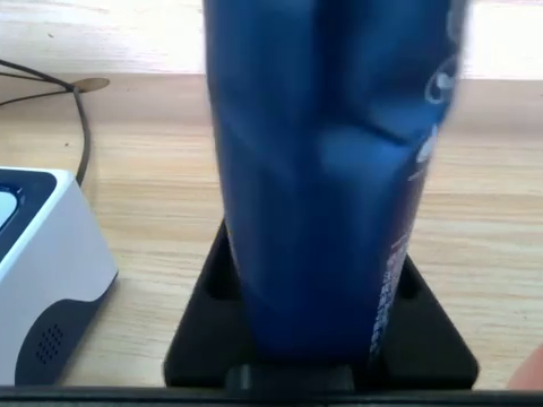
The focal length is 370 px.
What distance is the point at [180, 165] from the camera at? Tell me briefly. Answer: 292 millimetres, roughly.
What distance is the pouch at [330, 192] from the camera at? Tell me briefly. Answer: 48 millimetres, roughly.
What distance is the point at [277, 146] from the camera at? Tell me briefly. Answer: 46 millimetres, roughly.
